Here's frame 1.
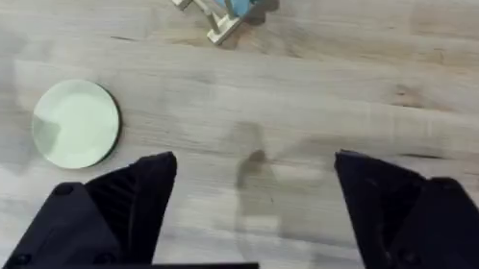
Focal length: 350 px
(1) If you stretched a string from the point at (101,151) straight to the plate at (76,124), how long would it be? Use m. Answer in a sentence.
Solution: Between the point at (101,151) and the plate at (76,124), the distance is 0.05 m.
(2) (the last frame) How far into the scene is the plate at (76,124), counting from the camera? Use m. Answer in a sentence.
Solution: The plate at (76,124) has a depth from the camera of 0.46 m.
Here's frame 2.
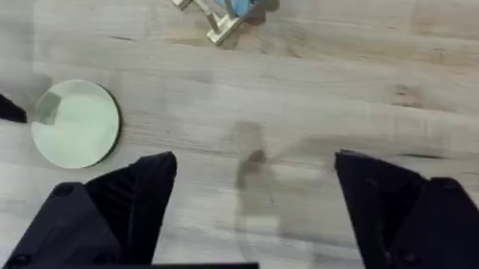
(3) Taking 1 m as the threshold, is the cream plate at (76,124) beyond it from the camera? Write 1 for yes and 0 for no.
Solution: 0
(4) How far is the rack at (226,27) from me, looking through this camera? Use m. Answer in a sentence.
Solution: The range from the camera to the rack at (226,27) is 0.44 m.
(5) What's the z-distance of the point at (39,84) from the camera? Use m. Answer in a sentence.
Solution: The point at (39,84) appears at a camera distance of 0.47 m.
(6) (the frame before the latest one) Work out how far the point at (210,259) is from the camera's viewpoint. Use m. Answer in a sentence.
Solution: The camera sees the point at (210,259) at a depth of 0.44 m.
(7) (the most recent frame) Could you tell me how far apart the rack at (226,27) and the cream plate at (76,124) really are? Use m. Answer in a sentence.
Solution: The estimated distance from the cream plate at (76,124) to the rack at (226,27) is 0.23 m.
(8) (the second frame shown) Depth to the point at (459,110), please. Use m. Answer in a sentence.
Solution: The distance between the lens and the point at (459,110) is 0.42 m.
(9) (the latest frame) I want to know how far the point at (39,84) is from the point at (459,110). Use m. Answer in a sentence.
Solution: distance from the point at (39,84) to the point at (459,110) is roughly 0.54 m
